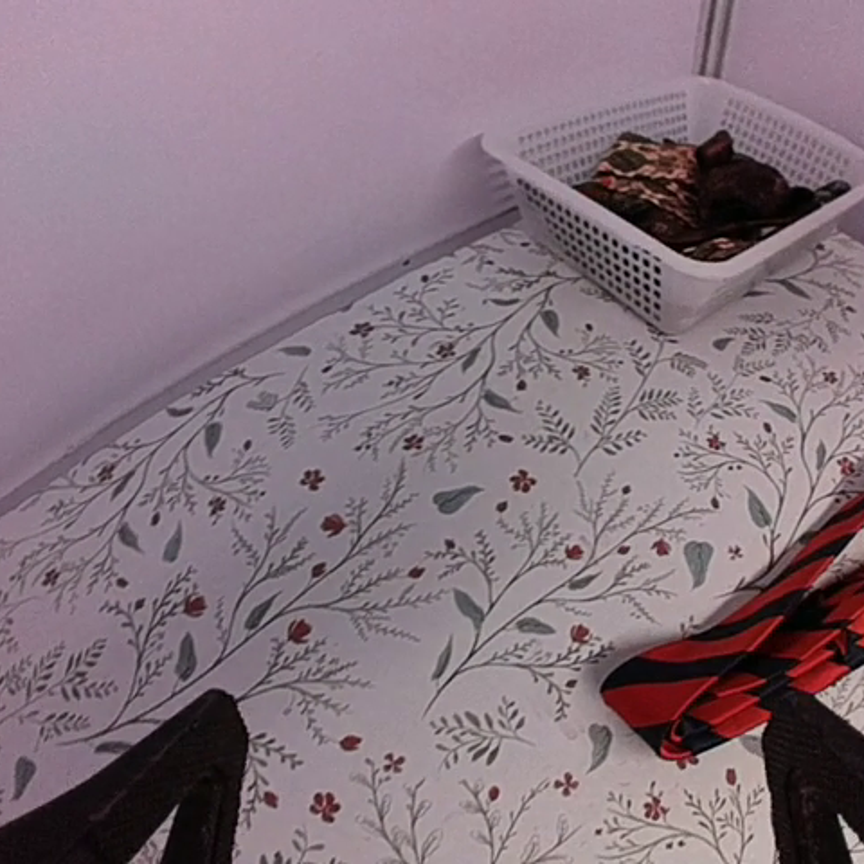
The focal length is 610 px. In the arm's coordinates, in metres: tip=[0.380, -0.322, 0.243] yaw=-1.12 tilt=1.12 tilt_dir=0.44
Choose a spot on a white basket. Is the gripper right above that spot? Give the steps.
White basket: at (672, 288)
Spot straight below the gripper: (499, 806)
Error right in the picture: about 0.123 m
Error up in the picture: about 0.323 m
Picture right, in the arm's axes = (cos(yaw), sin(yaw)) = (cos(-1.12), sin(-1.12)) = (0.436, -0.900)
Picture up, in the arm's axes = (-sin(yaw), cos(yaw)) = (0.900, 0.436)
Move = error right * picture right + error up * picture up = 0.123 * (0.436, -0.900) + 0.323 * (0.900, 0.436) = (0.344, 0.030) m
Goal = tip + move = (0.380, -0.322) + (0.344, 0.030) = (0.724, -0.292) m
Distance to move = sqrt(0.344^2 + 0.030^2) = 0.345 m
Lined up (within 0.02 m)? 0.345 >= 0.02, so no
